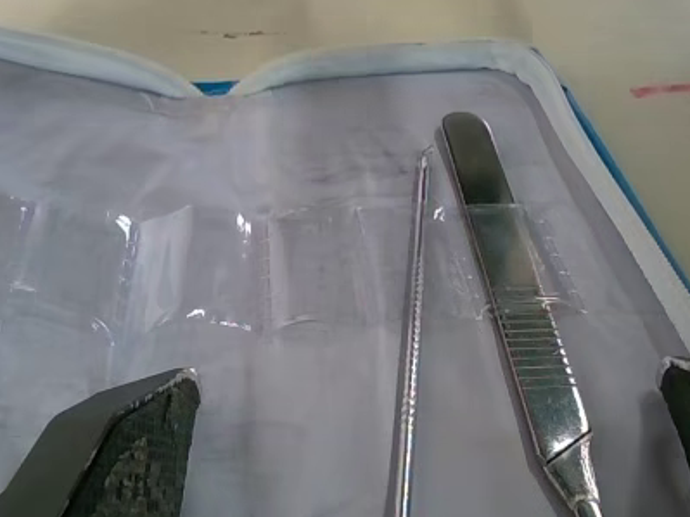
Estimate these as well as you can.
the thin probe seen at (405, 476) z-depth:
9.0 centimeters
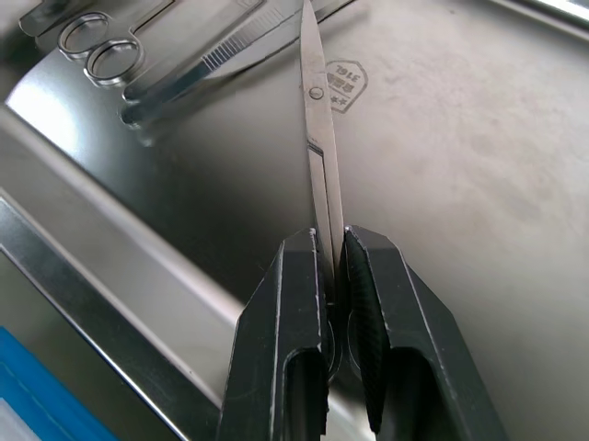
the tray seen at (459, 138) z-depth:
12.6 centimeters
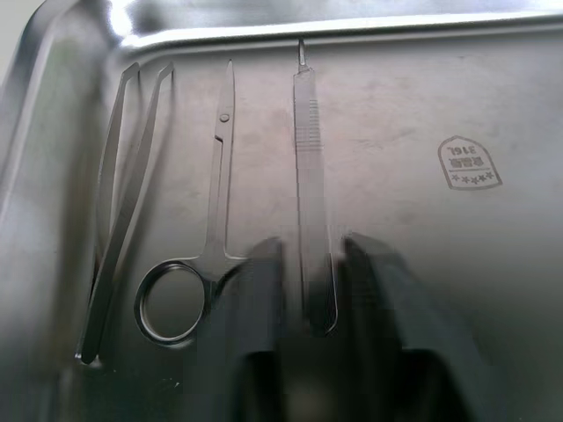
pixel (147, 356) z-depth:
9.3 centimeters
